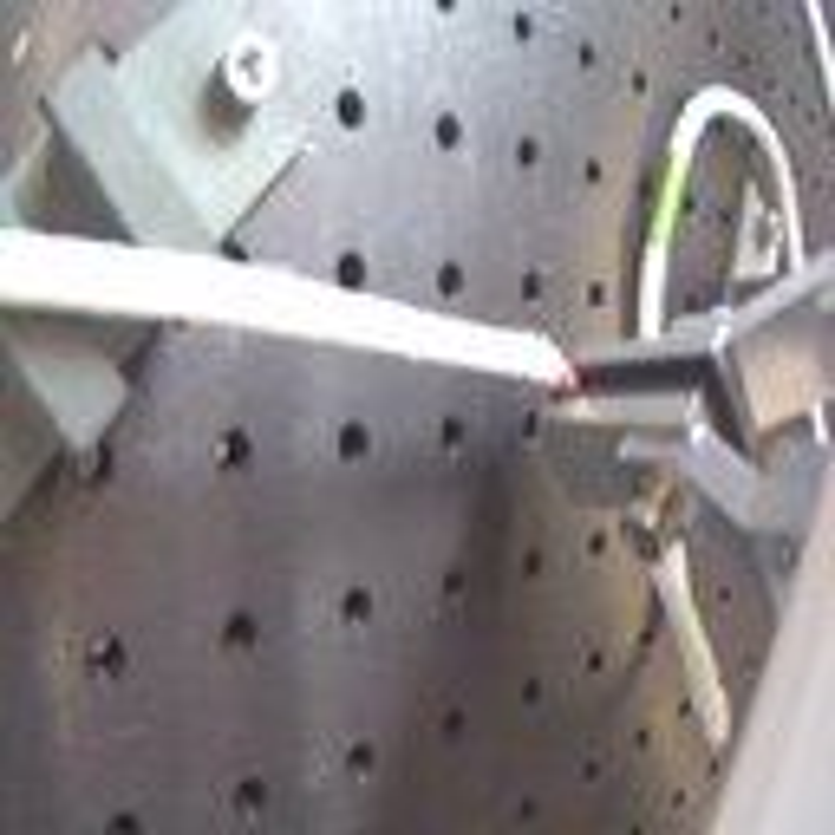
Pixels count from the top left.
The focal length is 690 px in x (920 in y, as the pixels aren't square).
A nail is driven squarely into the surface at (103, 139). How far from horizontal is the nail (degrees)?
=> 87
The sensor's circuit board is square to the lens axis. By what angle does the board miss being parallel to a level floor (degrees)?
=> 37
